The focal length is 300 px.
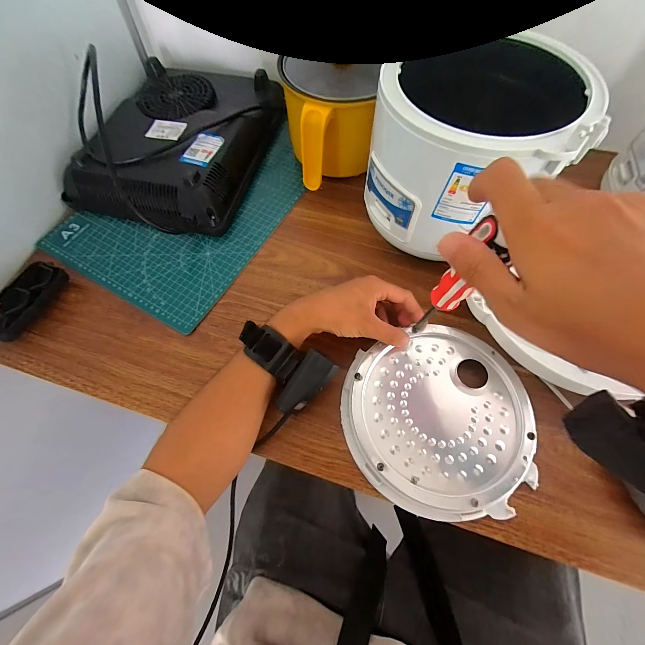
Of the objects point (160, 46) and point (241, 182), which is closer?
point (241, 182)

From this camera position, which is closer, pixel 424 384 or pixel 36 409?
pixel 424 384

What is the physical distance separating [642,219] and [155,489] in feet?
1.184

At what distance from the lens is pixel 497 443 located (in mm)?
299

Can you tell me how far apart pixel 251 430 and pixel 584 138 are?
1.249 feet

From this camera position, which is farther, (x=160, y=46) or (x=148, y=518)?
(x=160, y=46)

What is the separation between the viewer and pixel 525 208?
0.486 ft

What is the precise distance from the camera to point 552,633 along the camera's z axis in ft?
1.185

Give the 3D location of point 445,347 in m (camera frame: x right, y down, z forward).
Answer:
(0.142, 0.029, 0.344)

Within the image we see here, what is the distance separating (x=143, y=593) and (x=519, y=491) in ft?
1.076

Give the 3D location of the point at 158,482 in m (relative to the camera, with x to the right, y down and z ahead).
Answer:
(-0.141, 0.137, 0.254)

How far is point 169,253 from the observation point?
42.5 centimetres

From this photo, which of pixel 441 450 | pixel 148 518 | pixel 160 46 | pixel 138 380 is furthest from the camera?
pixel 160 46

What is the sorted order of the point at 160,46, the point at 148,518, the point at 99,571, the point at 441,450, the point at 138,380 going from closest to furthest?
the point at 99,571, the point at 148,518, the point at 441,450, the point at 138,380, the point at 160,46

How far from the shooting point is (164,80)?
1.680ft

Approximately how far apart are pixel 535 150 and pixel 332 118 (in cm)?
24.6

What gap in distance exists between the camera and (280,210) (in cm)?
45.6

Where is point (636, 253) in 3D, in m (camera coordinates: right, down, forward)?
(0.137, -0.030, 0.129)

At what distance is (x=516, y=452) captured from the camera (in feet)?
0.957

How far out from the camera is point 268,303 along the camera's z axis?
394 millimetres

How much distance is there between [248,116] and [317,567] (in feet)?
2.238

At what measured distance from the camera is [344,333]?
31.2cm

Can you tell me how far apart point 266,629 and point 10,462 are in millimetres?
602
